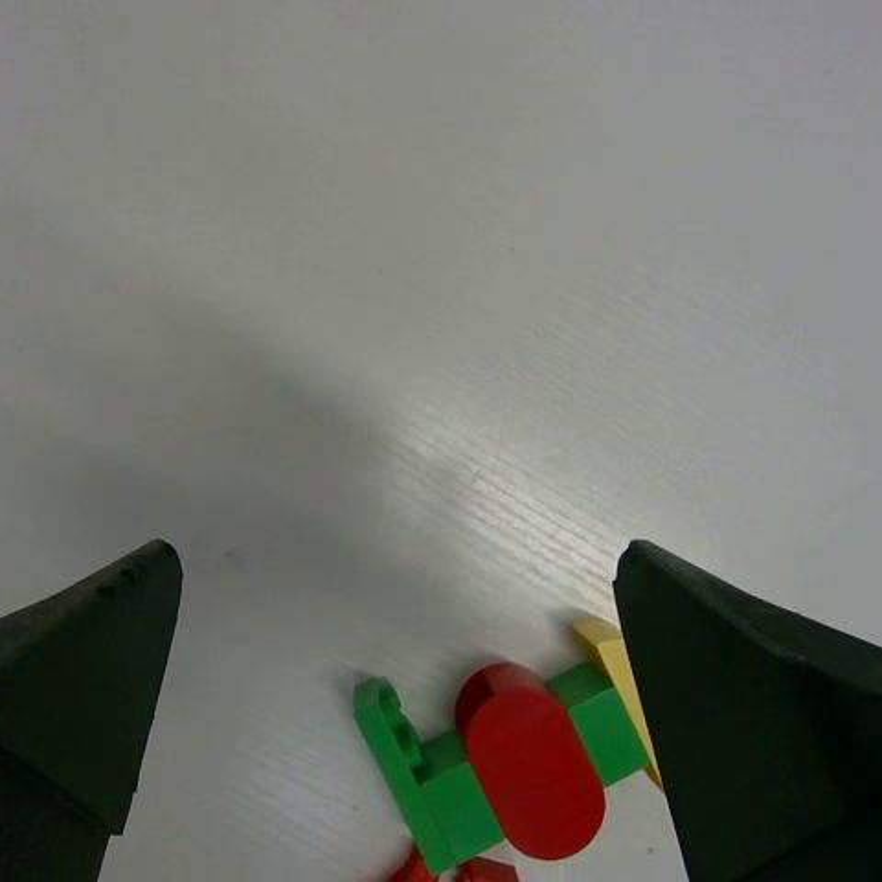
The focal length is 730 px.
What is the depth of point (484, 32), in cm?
27.8
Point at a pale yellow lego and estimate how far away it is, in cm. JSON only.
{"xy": [599, 638], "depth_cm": 25.7}
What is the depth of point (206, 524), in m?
0.270
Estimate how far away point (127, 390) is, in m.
0.268
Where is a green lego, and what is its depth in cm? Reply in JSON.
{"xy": [594, 706], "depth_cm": 24.9}
